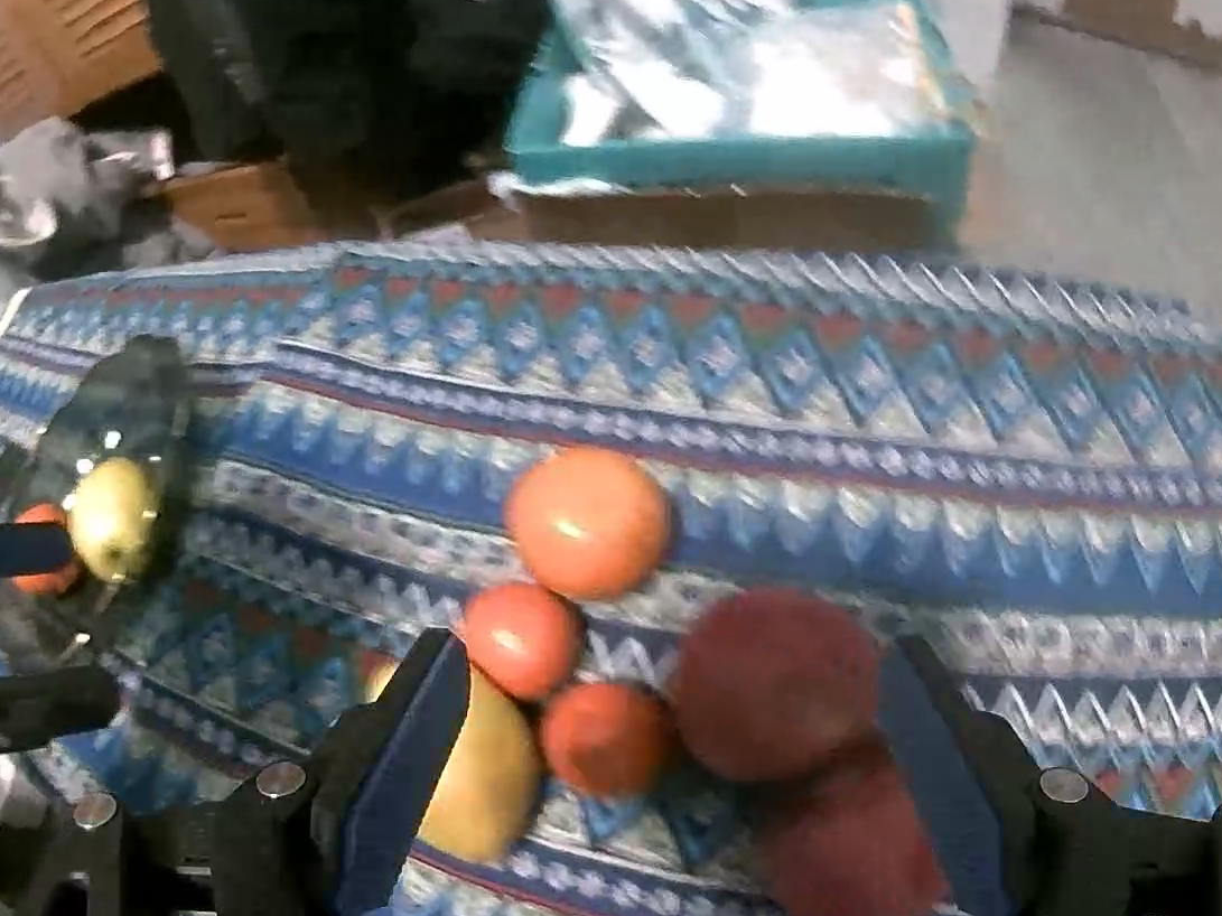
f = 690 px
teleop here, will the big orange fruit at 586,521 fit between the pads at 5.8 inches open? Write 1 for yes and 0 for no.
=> 1
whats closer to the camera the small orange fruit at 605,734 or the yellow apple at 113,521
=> small orange fruit
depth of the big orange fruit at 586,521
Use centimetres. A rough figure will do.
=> 26
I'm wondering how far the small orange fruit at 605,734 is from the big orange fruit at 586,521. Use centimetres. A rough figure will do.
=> 8
